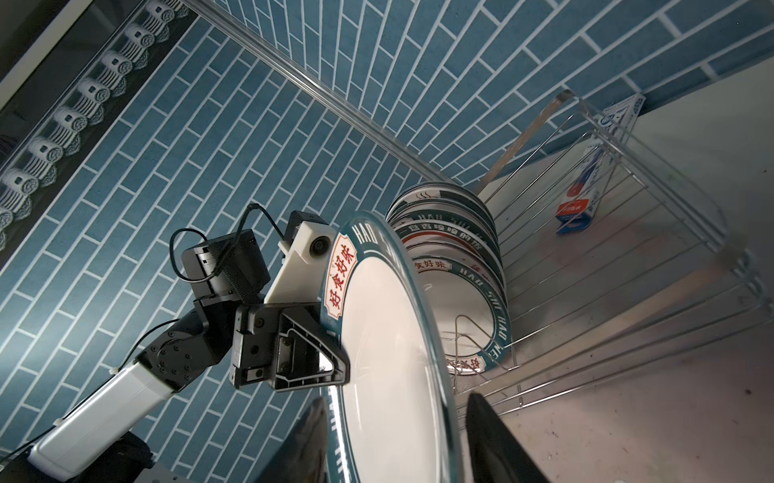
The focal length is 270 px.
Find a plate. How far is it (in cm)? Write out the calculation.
Position in the image: (474, 294)
Edge pixels: (451, 259), (487, 370)
Span in the image = sqrt((487 - 451)^2 + (370 - 259)^2) = 117 px
True span ≈ 15.8 cm
Distance from the camera = focal length * true span / span in the image = 270 * 15.8 / 117 = 36.5 cm
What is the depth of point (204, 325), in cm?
27.2
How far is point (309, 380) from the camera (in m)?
0.207
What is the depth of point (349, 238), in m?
0.159
